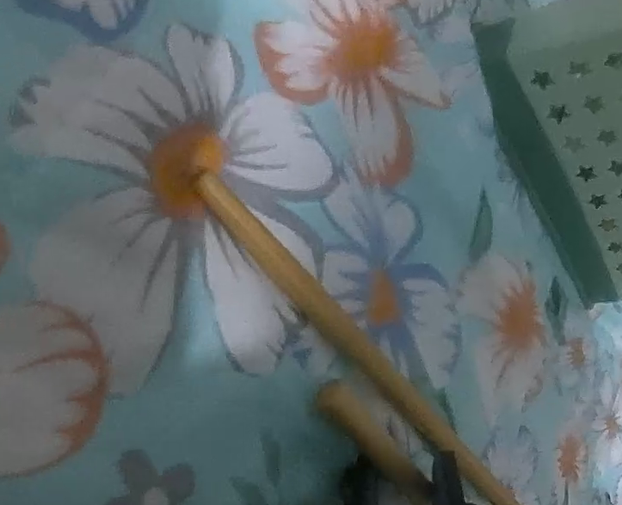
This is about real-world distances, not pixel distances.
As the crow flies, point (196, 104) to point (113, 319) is 4.0 cm.
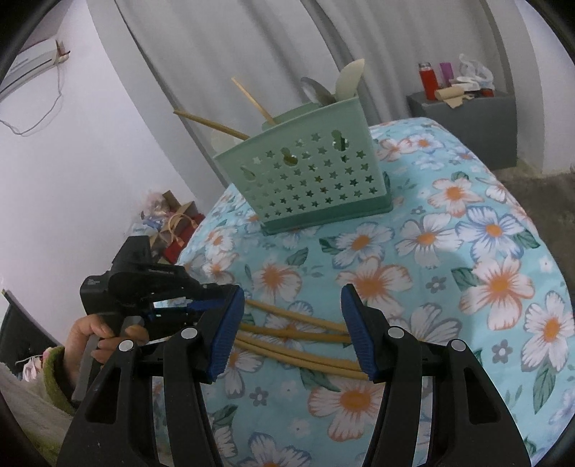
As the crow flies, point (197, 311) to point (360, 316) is 20.4 cm.
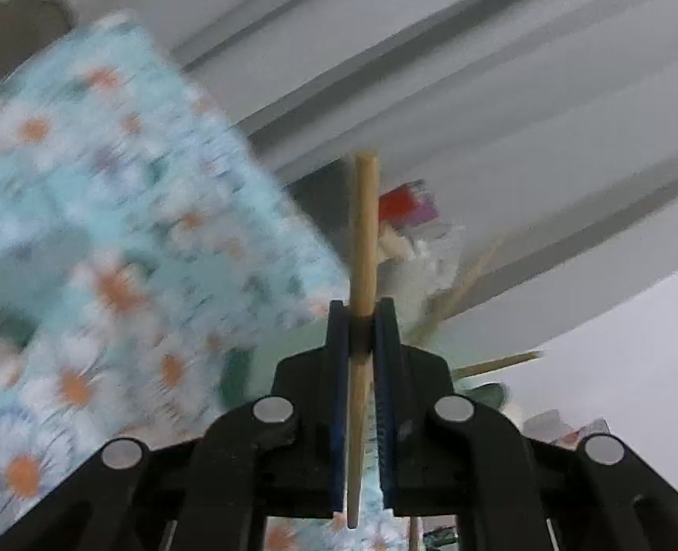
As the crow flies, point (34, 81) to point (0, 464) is 25.1 cm.
